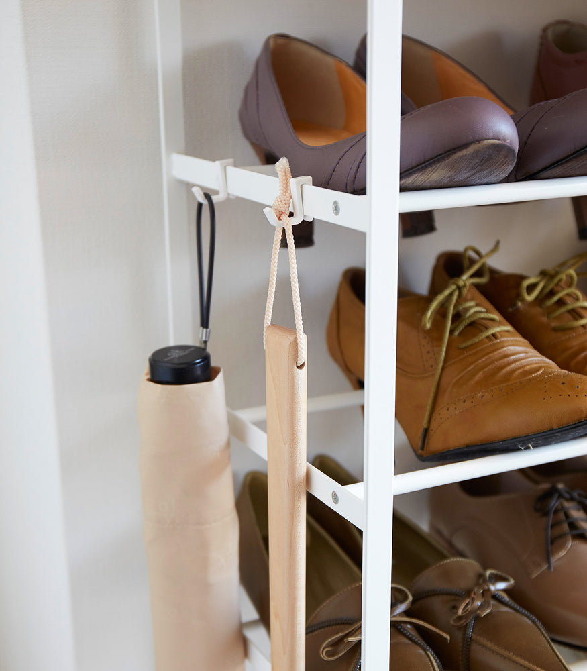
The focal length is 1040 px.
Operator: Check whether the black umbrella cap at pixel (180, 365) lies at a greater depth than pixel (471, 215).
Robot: nope
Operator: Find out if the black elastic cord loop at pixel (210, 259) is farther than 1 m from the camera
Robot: nope
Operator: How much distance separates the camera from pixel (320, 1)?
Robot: 0.796 m
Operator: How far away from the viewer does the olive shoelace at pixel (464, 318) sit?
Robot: 0.742 m
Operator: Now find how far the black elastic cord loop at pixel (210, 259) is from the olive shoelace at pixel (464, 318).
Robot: 0.186 m
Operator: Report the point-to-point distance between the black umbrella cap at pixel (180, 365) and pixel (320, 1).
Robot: 0.308 m
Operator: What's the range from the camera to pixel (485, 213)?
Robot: 0.887 m
